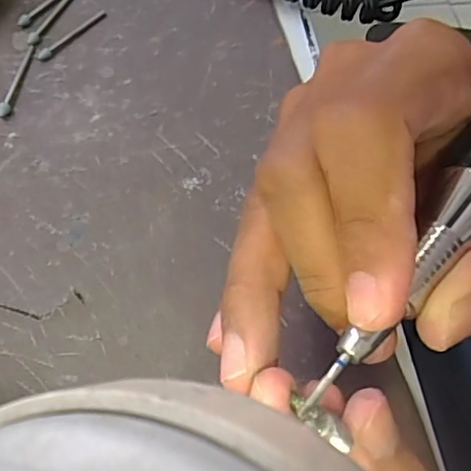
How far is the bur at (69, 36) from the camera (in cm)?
26.5
